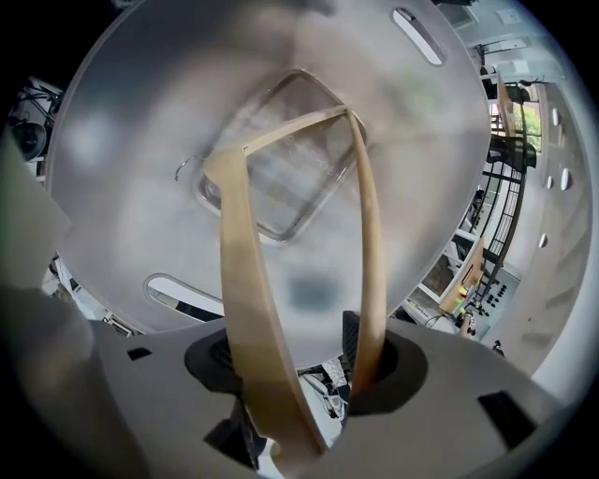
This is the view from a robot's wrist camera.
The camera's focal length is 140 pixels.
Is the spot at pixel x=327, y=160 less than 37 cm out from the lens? Yes.
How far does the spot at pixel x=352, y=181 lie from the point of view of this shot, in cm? 27.0 cm.
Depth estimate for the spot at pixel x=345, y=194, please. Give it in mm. 277 mm.
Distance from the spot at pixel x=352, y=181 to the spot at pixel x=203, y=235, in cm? 33.6 cm.
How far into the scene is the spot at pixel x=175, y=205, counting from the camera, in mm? 233 mm.
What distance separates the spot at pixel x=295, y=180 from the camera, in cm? 25.1 cm.
